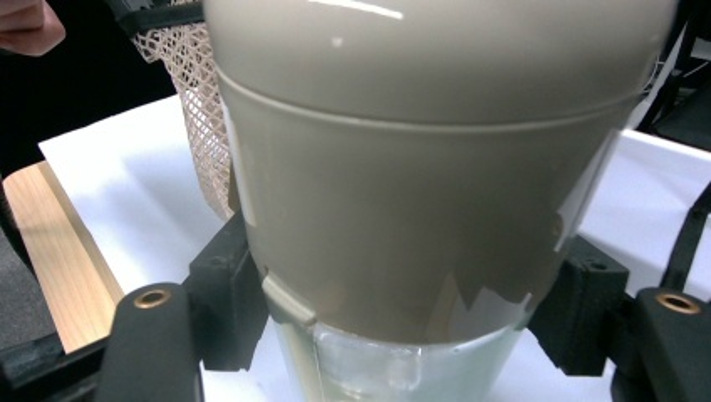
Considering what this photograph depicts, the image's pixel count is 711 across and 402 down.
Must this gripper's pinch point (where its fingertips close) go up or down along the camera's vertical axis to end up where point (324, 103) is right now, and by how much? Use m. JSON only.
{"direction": "up", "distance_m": 0.019}

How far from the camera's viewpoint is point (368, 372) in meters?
0.071

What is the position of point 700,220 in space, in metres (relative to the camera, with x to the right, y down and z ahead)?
(0.299, 0.017, 0.314)

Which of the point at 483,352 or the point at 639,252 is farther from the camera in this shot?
the point at 639,252

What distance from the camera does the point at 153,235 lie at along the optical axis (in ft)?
1.088

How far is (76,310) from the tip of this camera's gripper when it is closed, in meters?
0.312

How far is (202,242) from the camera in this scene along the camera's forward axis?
32.3 cm

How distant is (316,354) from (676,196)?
40.9 centimetres

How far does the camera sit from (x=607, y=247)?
0.987 ft

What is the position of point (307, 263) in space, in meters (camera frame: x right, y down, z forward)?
(-0.008, 0.010, 0.060)

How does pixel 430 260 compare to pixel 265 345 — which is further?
pixel 265 345

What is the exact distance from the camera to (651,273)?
277 mm

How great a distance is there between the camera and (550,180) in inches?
1.98

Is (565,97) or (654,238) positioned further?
(654,238)

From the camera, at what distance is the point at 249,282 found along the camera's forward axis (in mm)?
78

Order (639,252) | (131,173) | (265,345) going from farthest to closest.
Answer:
(131,173) → (639,252) → (265,345)

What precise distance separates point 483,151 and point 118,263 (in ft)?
1.137

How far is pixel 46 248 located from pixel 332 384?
0.406 metres

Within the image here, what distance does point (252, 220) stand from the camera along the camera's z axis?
68 mm

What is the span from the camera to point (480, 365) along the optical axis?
75 millimetres

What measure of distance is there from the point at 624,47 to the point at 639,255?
1.060 feet

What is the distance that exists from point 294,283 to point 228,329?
0.020m

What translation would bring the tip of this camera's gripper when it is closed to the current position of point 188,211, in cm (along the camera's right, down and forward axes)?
(-17.1, 0.4, 24.2)

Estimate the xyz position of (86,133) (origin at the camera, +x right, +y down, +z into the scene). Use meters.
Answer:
(-0.359, -0.090, 0.483)

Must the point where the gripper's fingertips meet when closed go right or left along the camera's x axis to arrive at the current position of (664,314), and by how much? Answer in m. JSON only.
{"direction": "right", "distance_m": 0.045}

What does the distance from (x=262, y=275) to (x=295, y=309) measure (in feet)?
0.035

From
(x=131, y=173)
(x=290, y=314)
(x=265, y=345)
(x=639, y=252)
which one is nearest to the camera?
(x=290, y=314)
